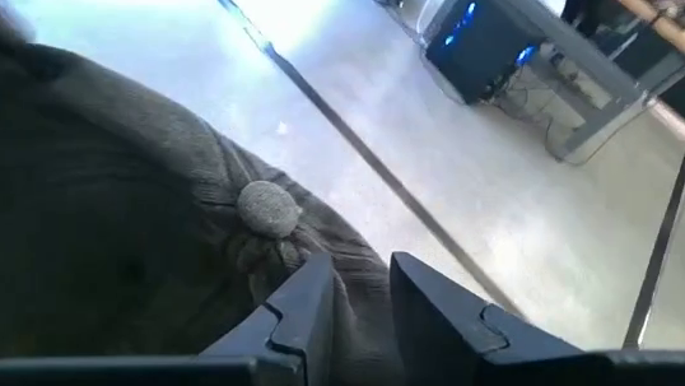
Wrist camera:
* **cloth button position in the image:** (268,207)
* **greater camera distance (the spot at (163,17), the spot at (649,122)):** The spot at (649,122).
* **dark grey cap position in the image:** (106,223)
* **extra camera distance the spot at (419,38) compared to the spot at (644,238):** 0.4 metres.
